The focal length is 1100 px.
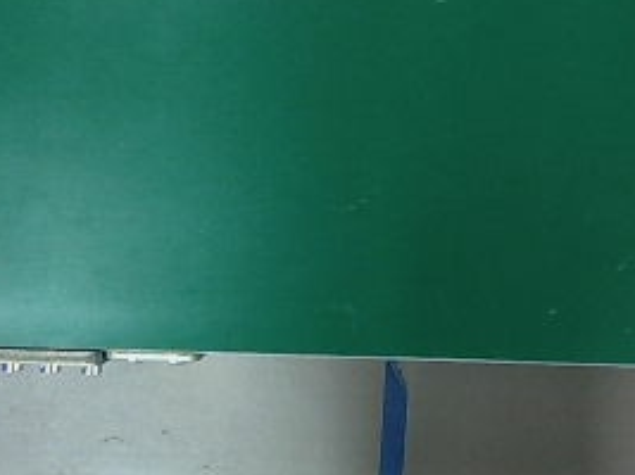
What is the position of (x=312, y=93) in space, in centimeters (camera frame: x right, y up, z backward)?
(-0.2, 4.9, -38.7)

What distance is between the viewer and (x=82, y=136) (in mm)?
388

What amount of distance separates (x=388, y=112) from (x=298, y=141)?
0.03 metres

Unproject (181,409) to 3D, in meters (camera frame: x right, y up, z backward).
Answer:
(-0.057, -0.072, -0.459)

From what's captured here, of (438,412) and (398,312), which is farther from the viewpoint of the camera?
(438,412)

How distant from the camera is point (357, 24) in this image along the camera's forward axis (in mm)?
386

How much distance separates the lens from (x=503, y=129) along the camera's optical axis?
1.270 feet

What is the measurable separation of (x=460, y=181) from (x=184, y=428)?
0.16 metres

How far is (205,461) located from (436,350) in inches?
4.97

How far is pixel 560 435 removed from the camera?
0.46 meters

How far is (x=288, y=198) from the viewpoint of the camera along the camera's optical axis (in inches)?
15.29

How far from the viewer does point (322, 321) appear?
15.33 inches

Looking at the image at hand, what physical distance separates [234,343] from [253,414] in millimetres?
79

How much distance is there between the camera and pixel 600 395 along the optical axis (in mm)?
457

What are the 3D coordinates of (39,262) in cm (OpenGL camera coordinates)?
(-9.8, -0.9, -39.0)

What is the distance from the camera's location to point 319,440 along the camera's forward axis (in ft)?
1.50

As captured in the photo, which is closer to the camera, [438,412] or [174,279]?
[174,279]

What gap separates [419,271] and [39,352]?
138 millimetres

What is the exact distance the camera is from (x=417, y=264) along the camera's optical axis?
0.39m

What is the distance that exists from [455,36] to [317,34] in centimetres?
4.7

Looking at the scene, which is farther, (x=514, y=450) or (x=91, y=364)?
(x=514, y=450)
